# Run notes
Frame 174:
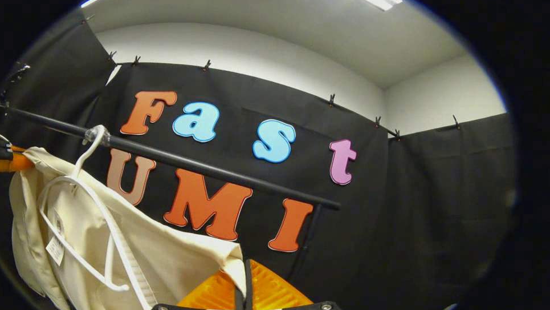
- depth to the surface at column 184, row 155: 83.2 centimeters
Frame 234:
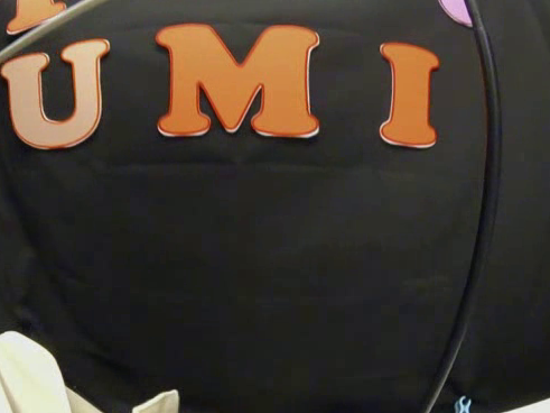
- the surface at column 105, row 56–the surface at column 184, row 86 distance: 23.2 centimeters
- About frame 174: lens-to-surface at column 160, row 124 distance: 85.4 centimeters
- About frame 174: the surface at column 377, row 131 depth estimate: 120.3 centimeters
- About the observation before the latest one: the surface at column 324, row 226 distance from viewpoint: 91.6 centimeters
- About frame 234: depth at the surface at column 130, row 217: 81.6 centimeters
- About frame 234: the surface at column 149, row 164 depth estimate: 80.5 centimeters
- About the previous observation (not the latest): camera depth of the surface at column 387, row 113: 158.7 centimeters
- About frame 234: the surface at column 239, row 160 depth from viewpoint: 82.6 centimeters
